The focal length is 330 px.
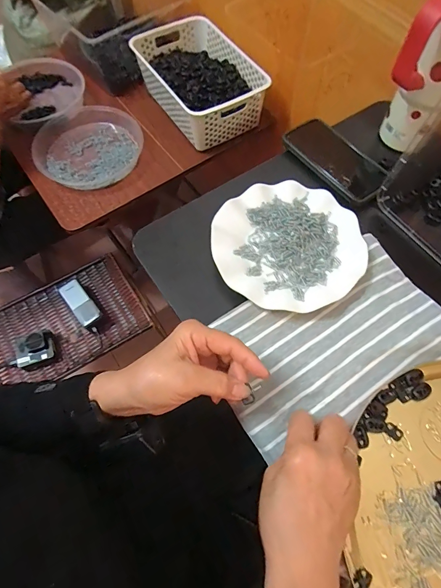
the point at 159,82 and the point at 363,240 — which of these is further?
the point at 159,82

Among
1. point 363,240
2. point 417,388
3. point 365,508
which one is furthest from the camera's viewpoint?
point 363,240

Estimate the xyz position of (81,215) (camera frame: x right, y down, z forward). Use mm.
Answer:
(-290, -165, 715)

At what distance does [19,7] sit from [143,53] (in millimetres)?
716

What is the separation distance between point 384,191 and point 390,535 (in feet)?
1.296

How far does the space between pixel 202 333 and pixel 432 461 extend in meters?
0.262

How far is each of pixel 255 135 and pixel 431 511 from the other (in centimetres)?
81.4

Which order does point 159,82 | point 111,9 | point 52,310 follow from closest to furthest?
point 159,82 → point 52,310 → point 111,9

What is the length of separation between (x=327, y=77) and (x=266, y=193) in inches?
15.50

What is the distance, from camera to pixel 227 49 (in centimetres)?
83.0

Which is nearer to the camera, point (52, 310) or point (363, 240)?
point (363, 240)

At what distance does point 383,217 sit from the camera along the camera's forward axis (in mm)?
457

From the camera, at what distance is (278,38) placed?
2.330 ft

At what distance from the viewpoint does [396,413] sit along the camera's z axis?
1.121ft

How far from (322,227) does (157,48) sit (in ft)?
2.416

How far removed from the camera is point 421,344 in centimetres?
36.8

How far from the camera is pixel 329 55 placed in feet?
2.076

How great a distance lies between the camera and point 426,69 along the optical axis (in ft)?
1.294

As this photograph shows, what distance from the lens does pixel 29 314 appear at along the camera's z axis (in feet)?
2.884

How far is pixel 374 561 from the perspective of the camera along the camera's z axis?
0.293 meters

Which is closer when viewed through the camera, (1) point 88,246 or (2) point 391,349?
(2) point 391,349

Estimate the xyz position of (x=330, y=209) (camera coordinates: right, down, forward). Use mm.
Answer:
(145, -112, 434)

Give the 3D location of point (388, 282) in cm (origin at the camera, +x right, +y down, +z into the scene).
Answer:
(20.8, -1.5, 40.6)
